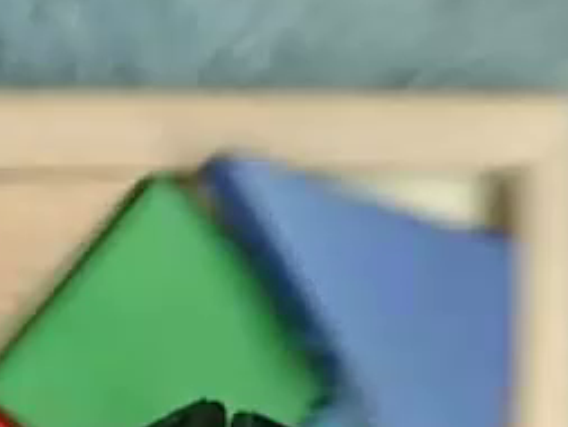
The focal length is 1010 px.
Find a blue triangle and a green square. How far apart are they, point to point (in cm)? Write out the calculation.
Blue triangle: at (396, 293), depth: about 14.5 cm
Green square: at (162, 322), depth: about 13.8 cm
Offset in the image plane: about 3.3 cm
Depth offset = 14.5 - 13.8 = 0.7 cm
Distance = sqrt(offset in the image plane^2 + depth offset^2) = sqrt(3.3^2 + 0.7^2) = 3.4 cm
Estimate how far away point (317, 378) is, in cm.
14.5
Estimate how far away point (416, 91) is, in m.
0.15
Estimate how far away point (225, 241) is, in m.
0.14
